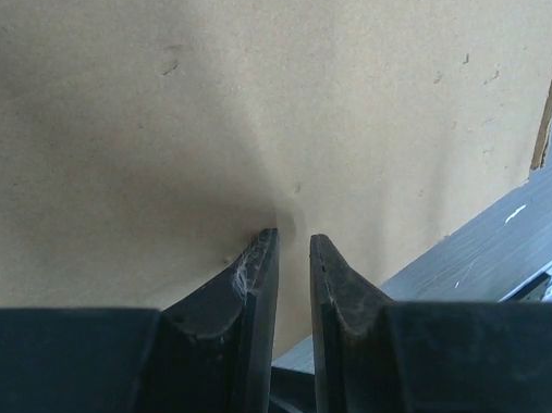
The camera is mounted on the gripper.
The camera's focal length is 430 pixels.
### What forward advance puts the fingertips level with the cardboard at 167,91? (in millimetres) Leave out the unit.
13

### Determine whether the gripper is lined up with the cardboard at 167,91 to a tolerance of 29 mm. Return a boolean.
false

